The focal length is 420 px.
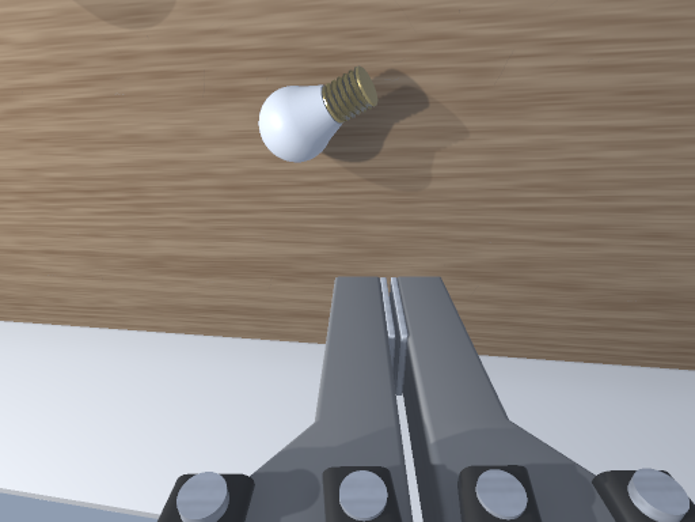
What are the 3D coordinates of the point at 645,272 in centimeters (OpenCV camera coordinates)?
(24.5, 1.0, 34.7)

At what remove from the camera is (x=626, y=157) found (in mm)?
284

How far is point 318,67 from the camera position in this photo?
0.277 metres

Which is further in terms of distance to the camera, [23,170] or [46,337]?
[46,337]

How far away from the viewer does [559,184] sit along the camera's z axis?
0.306m

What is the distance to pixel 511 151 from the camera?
11.61 inches

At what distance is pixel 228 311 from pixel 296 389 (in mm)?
120

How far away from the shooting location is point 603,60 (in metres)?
0.247

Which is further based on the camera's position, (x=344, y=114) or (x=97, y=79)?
(x=97, y=79)

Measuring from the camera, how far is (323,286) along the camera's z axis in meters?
0.425

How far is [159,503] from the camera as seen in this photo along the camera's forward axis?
0.418m

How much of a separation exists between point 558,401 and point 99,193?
50.2 centimetres

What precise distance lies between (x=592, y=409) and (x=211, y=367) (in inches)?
17.15

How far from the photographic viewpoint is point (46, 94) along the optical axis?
0.324 metres

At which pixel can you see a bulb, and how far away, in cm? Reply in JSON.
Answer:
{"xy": [312, 114], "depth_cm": 25.8}

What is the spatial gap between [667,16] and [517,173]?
0.375 feet

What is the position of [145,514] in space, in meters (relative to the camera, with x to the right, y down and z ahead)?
(-0.201, 0.252, 0.420)

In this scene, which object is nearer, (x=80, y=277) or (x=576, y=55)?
(x=576, y=55)
